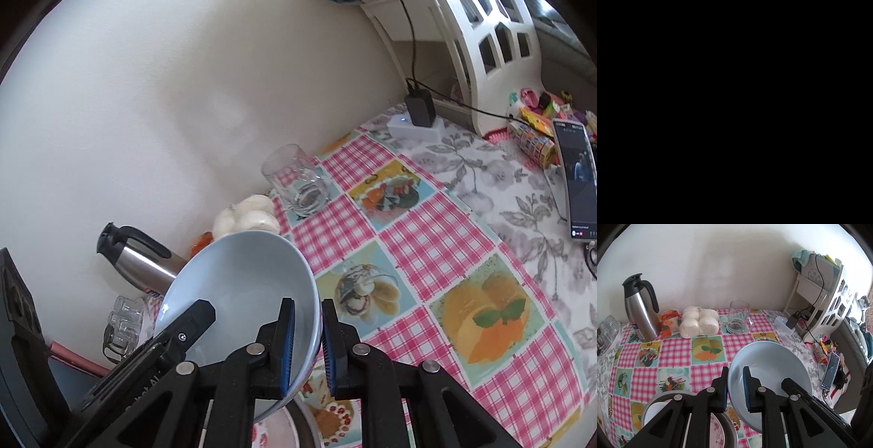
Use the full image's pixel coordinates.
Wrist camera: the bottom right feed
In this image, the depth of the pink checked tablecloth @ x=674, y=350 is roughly thirty-four centimetres.
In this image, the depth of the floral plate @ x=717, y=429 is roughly eighteen centimetres.
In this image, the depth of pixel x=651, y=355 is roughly thirty centimetres.
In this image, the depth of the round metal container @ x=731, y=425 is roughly eighteen centimetres.
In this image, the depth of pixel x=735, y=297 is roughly fifty-three centimetres.
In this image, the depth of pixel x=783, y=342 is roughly forty-four centimetres.
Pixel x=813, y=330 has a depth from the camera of forty-one centimetres.
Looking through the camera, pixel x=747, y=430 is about twenty-one centimetres away.
